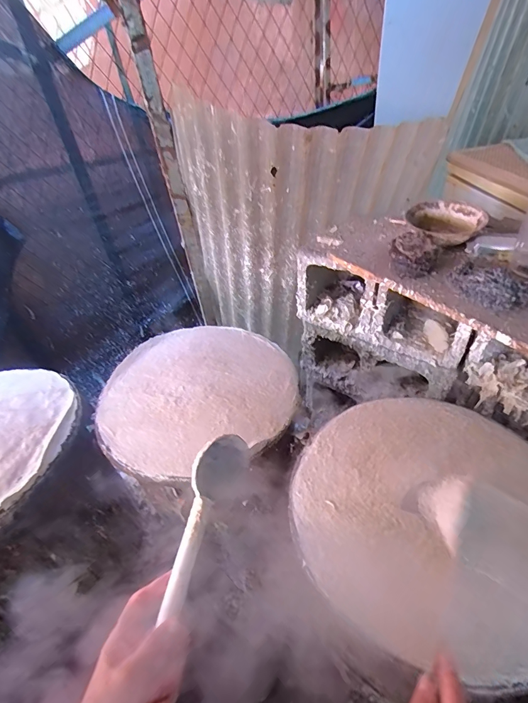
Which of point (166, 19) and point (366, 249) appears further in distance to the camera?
point (166, 19)

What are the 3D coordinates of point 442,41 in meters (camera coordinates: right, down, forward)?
(0.694, -1.206, 1.421)

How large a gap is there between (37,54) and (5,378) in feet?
3.758

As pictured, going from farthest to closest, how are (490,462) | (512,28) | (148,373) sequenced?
1. (512,28)
2. (148,373)
3. (490,462)

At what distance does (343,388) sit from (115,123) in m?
1.236

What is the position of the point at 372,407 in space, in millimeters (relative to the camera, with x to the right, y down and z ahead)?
(192, 98, 648)

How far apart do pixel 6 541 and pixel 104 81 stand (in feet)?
4.904

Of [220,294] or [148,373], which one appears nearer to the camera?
[148,373]

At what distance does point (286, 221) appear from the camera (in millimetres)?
910

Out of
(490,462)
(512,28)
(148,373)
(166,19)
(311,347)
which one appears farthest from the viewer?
(166,19)

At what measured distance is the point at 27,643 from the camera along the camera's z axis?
24.71 inches

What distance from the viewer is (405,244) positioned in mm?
651

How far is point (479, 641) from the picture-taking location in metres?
0.396

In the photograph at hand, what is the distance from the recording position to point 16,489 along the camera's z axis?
1.894 feet

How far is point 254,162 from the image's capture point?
32.43 inches

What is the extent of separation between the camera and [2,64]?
4.064 ft

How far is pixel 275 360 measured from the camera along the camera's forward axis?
0.757m

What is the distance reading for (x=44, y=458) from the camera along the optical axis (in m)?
0.616

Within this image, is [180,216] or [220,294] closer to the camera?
[180,216]

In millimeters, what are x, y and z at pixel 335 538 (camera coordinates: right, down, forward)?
(96, 250, 489)

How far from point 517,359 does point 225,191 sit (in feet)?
2.427

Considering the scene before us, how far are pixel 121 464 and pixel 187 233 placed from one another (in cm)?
76.9

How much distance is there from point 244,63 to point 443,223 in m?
1.112
